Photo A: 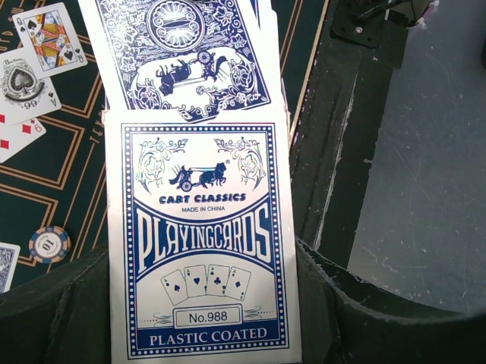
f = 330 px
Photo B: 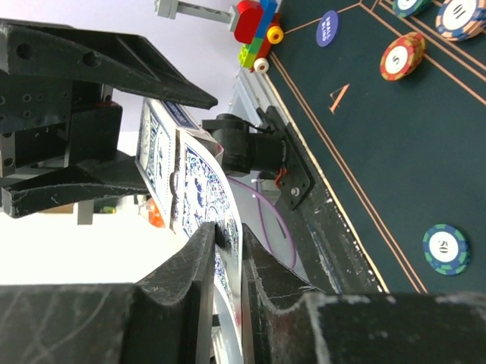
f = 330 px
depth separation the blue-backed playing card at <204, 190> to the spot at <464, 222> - 5 inches
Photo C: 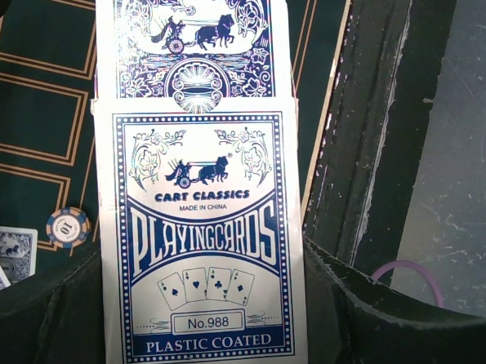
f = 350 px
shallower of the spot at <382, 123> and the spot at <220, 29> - the spot at <220, 29>
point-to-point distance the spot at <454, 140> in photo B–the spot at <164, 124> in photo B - 10 inches
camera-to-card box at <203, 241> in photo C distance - 4 inches
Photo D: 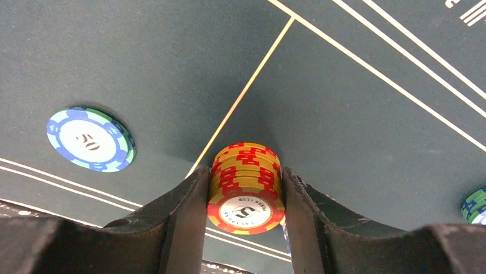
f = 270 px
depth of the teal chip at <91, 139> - 5 inches
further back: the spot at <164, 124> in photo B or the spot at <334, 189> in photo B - the spot at <334, 189> in photo B
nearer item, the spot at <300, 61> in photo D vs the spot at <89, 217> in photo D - the spot at <300, 61> in photo D
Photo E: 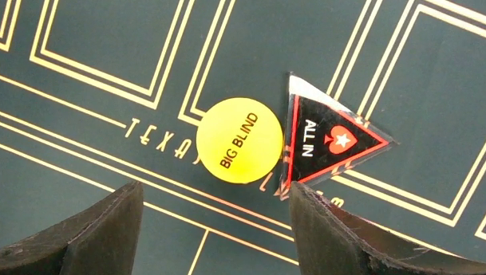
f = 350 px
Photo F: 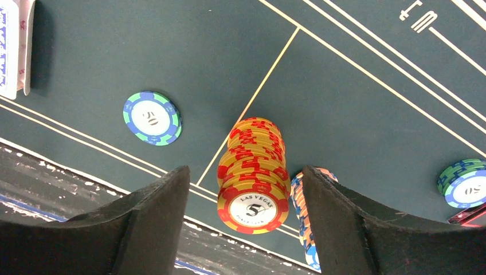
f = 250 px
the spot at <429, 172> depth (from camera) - 8 inches
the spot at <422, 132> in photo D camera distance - 5 inches
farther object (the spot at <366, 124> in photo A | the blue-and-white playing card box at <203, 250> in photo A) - the spot at <366, 124> in photo A
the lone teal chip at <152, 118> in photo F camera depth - 7 inches
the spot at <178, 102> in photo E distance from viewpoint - 8 inches
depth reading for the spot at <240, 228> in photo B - 5 inches
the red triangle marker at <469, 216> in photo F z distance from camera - 9 inches
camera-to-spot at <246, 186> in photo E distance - 8 inches
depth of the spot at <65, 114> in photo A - 15 inches
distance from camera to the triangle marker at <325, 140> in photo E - 7 inches
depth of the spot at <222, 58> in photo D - 5 inches
